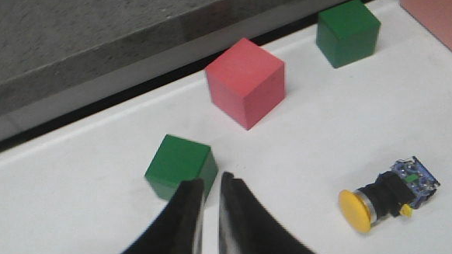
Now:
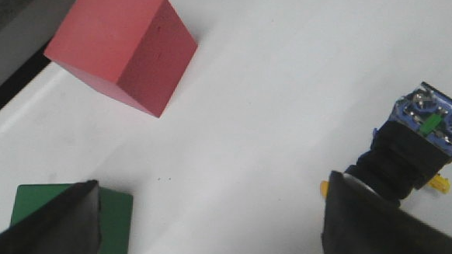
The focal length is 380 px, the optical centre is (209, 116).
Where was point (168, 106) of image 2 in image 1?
[255, 126]
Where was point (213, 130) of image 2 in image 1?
[280, 148]
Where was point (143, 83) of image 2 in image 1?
[252, 105]
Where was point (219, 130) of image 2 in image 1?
[284, 149]
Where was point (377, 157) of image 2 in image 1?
[378, 187]
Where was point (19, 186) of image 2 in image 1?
[166, 135]
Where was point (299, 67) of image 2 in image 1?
[345, 130]
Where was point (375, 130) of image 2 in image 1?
[379, 173]
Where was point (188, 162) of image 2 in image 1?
[259, 161]
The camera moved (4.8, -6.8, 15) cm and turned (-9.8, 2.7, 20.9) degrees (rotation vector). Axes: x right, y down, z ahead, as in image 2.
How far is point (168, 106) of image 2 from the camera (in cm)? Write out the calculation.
Match in image 1: (255, 126)
Lens distortion: small
With the camera's turn undone = (255, 126) rotated by (9.8, -2.7, -20.9) degrees = (226, 48)
Disparity in x = 226 - 168 = 58 px
Pixels from centre = 226 - 209 = 17 px
Depth = (focal length * move right - pixels from centre * move ahead) / disparity = (380 * 4.8 - 17 * 15) / 58 = (1824 - 255) / 58 = 1569 / 58 = 27.1 cm
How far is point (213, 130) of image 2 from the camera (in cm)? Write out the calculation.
Match in image 1: (280, 148)
Lens distortion: small
With the camera's turn undone = (280, 148) rotated by (9.8, -2.7, -20.9) degrees = (257, 60)
Disparity in y = 60 - 130 = -70 px
Pixels from centre = 60 - 116 = -56 px
Depth = (focal length * move down - pixels from centre * move ahead) / disparity = (380 * (-6.8) - (-56) * 15) / (-70) = (-2584 - (-840)) / (-70) = -1744 / (-70) = 24.9 cm
